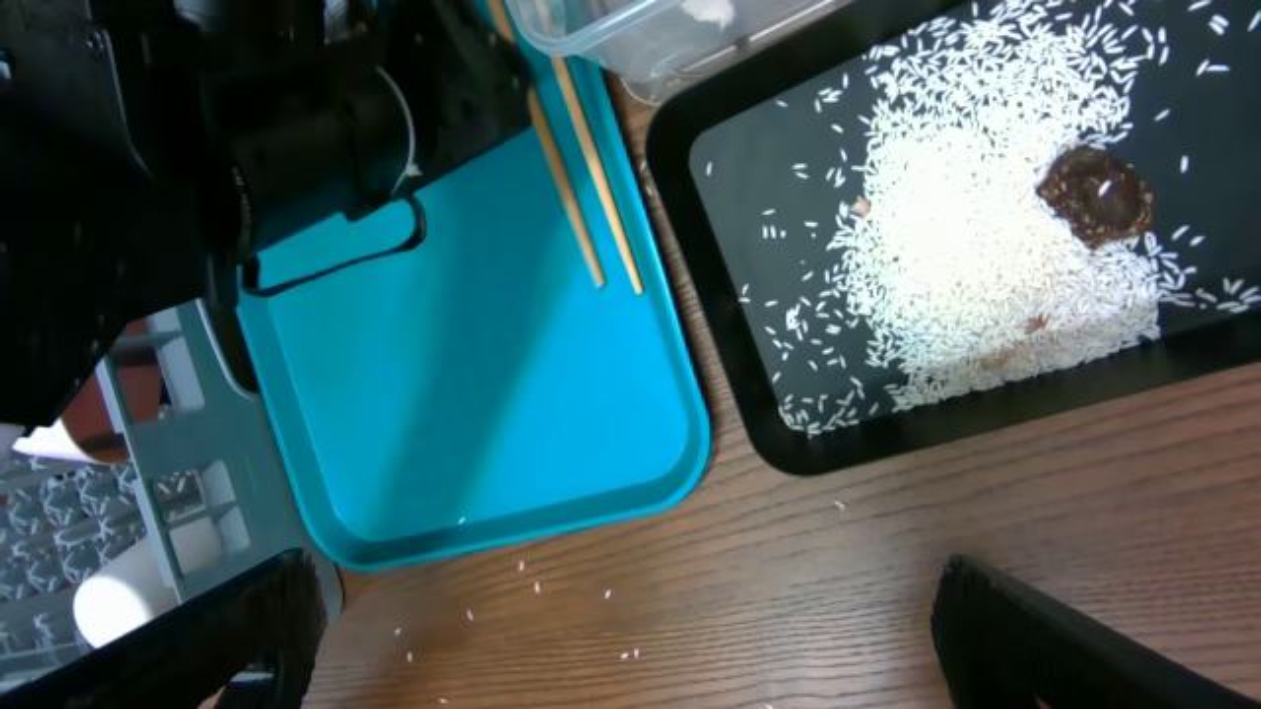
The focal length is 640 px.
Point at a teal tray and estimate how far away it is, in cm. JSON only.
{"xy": [493, 394], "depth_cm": 39.2}
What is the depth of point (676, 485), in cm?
34.5
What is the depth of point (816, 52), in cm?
29.4
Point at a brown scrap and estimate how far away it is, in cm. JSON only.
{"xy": [1098, 192], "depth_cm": 25.4}
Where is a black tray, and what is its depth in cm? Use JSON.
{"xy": [791, 444], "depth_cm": 32.7}
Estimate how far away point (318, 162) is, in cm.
21.0
